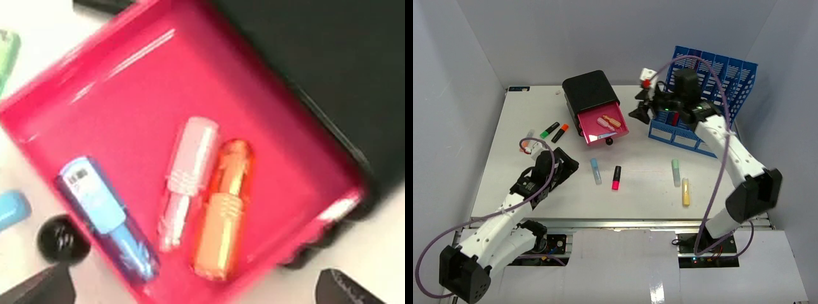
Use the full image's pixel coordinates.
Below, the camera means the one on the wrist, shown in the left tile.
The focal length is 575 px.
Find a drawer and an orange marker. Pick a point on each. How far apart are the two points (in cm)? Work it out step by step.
Drawer: pixel (133, 94), depth ≈ 37.6 cm
Orange marker: pixel (221, 211), depth ≈ 35.1 cm
Offset across the image ≈ 9.6 cm
Depth offset = 37.6 - 35.1 = 2.5 cm
Total distance = √(offset across the image² + depth offset²) = √(9.6² + 2.5²) = 9.9 cm
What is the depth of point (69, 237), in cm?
33.4
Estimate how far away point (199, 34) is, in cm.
37.6
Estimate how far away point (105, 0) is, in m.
0.533
